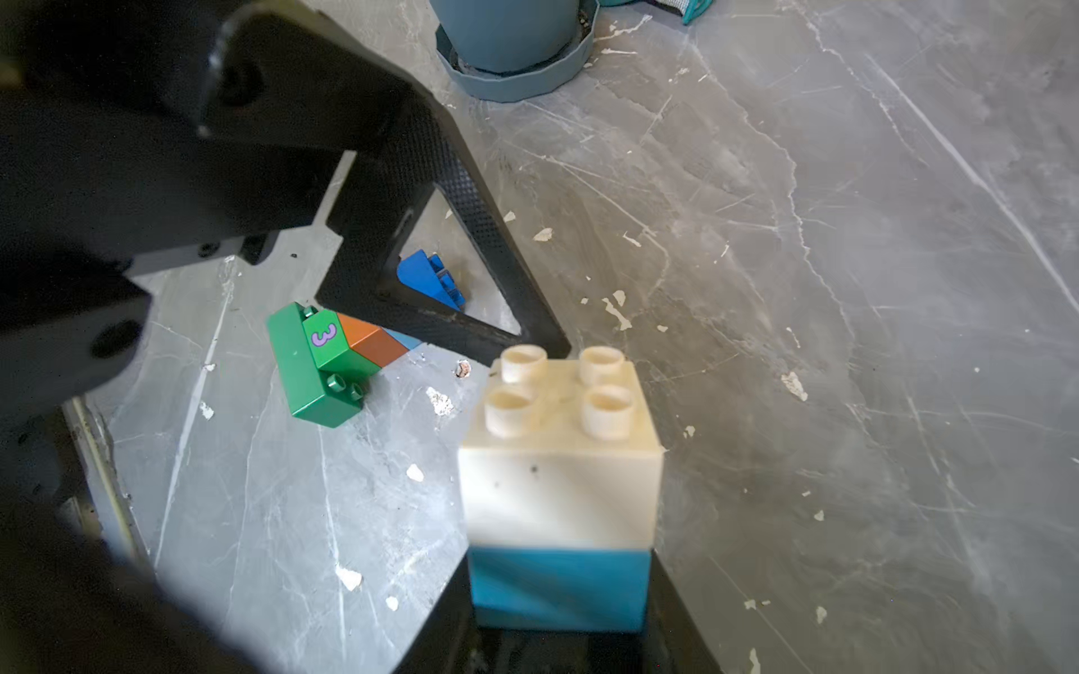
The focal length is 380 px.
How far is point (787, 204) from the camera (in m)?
0.239
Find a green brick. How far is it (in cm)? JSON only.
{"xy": [323, 399], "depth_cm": 19.5}
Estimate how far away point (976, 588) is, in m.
0.161
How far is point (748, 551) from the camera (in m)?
0.175
